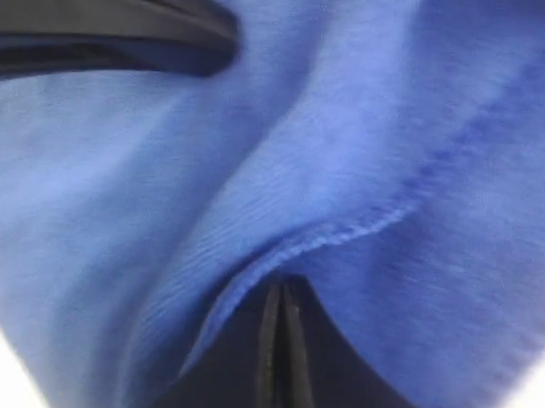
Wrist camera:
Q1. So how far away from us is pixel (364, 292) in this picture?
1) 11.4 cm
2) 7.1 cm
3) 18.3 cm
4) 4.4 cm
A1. 1)

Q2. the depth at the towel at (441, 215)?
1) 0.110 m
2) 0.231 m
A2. 1)

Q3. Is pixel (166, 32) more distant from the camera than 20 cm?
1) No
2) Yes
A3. 1)

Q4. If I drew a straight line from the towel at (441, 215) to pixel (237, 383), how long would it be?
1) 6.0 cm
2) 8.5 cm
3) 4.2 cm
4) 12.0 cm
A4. 1)

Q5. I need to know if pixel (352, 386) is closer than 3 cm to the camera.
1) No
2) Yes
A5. 1)

